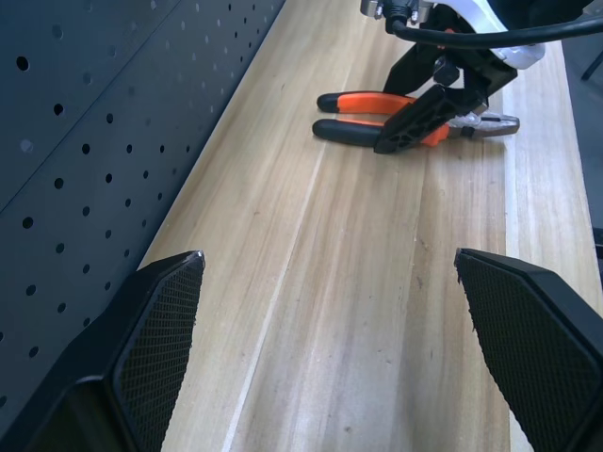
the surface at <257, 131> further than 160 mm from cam Yes
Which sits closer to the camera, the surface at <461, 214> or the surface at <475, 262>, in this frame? That's the surface at <475, 262>.
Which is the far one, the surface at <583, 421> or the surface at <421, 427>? The surface at <421, 427> lies farther out.
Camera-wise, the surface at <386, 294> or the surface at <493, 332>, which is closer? That would be the surface at <493, 332>.
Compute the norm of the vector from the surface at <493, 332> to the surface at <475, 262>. approx 18 mm
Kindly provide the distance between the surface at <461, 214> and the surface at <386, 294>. I'd say 80 mm.
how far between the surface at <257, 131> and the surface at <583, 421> Somewhere around 295 mm.
